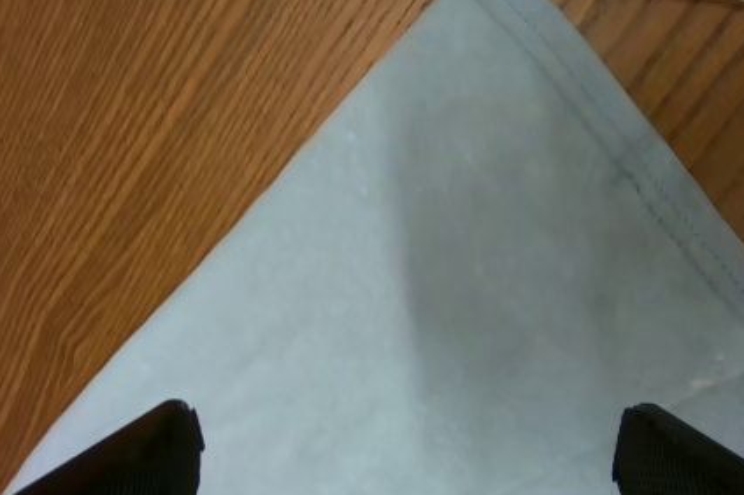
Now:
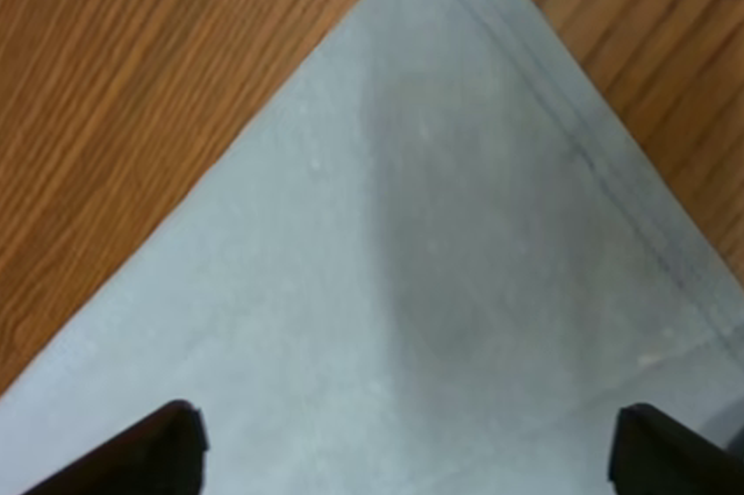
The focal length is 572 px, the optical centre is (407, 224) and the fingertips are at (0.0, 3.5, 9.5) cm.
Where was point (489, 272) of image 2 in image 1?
[531, 295]
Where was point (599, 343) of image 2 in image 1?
[645, 367]
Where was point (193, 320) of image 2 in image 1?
[243, 340]
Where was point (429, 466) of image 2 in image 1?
[473, 488]
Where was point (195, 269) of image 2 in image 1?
[245, 292]
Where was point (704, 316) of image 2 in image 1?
out of view
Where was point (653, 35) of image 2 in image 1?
[700, 60]
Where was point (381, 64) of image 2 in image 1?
[427, 92]
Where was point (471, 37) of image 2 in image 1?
[515, 65]
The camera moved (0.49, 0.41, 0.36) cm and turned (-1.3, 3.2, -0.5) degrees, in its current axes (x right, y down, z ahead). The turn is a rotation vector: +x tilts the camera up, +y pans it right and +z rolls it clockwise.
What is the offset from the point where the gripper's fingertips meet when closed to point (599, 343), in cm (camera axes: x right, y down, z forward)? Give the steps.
In image 1: (645, 367)
Lens distortion: small
Corrected for the turn = (645, 367) rotated by (1.3, -3.2, 0.5) degrees = (606, 352)
Shift in y = 352 - 343 = 9 px, too small to triangulate
Depth ~ 19.2 cm
Right of the camera = (x - centre x) * depth / focal length = (599 - 407) * 19.2 / 572 = 6.4 cm
Down from the camera = (y - centre y) * depth / focal length = (343 - 224) * 19.2 / 572 = 4.0 cm
Offset = (right, down, depth) - fingertips = (6.4, 4.0, 19.2) - (0.0, 3.5, 9.5) = (6.4, 0.5, 9.7) cm
Between the fingers? no
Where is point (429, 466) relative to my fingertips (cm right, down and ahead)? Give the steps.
In image 1: (473, 488)
Lens distortion: small, but the point shifts too little to triangulate reliably
Depth ~ 21.7 cm
Right of the camera = (x - centre x) * depth / focal length = (429 - 407) * 21.7 / 572 = 0.8 cm
Down from the camera = (y - centre y) * depth / focal length = (466 - 224) * 21.7 / 572 = 9.2 cm
Offset = (right, down, depth) - fingertips = (0.8, 9.2, 21.7) - (0.0, 3.5, 9.5) = (0.8, 5.7, 12.2) cm
Between the fingers? no
